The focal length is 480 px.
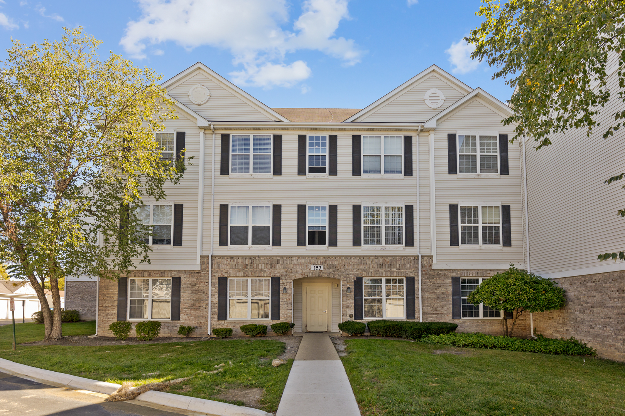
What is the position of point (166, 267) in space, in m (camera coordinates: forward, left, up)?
(18.53, 5.69, -2.32)

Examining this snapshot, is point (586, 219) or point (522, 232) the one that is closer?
point (586, 219)

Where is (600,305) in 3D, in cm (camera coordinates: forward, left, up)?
(1388, -838, -285)

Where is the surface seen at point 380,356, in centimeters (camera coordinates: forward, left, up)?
(1260, -181, -392)

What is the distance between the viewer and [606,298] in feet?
44.5

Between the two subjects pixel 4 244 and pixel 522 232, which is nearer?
pixel 4 244

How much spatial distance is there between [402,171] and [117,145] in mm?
10799

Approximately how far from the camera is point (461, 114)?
19469 millimetres

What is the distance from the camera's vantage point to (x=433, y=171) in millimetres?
19047

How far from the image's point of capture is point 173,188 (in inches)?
746

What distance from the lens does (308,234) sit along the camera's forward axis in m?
18.9

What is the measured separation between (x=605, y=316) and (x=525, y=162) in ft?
24.0

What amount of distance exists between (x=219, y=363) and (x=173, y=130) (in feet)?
35.5

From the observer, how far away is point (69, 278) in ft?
93.2

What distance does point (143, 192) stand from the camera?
18.7m

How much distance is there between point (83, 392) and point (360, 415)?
549 centimetres

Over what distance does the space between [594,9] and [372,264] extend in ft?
39.6

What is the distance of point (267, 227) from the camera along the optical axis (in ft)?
61.8

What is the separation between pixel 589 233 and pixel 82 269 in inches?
777

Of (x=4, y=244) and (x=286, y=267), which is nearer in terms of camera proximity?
(x=4, y=244)

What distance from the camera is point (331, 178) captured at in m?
19.2
